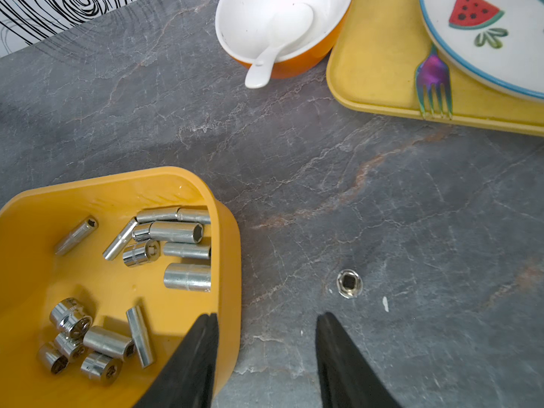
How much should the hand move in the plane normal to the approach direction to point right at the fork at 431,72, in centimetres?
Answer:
13.1 centimetres to the right, 7.1 centimetres up
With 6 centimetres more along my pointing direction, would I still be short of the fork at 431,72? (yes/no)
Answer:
Yes
